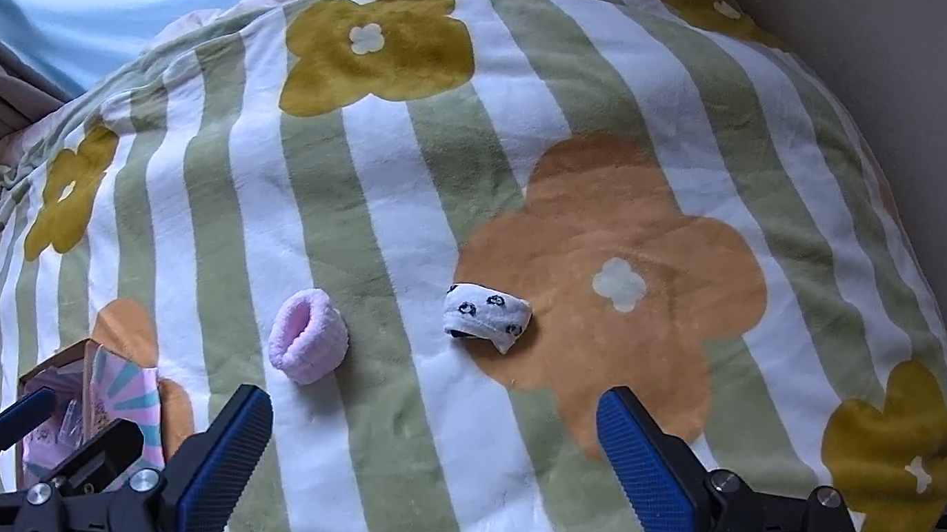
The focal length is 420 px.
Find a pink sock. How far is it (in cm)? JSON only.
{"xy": [310, 338], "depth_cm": 31.9}
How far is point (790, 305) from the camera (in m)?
0.269
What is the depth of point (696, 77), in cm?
31.6
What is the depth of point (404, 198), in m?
0.390
